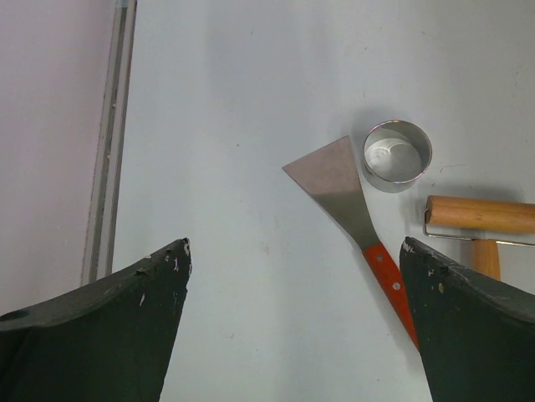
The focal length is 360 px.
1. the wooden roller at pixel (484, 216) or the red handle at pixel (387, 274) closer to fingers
the red handle
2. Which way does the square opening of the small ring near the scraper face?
The ring's opening is round, not square.
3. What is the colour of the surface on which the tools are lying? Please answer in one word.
White
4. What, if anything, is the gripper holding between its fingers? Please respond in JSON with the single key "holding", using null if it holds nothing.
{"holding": null}
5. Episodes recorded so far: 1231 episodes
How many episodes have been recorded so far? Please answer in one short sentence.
So far, 1231 episodes have been recorded.
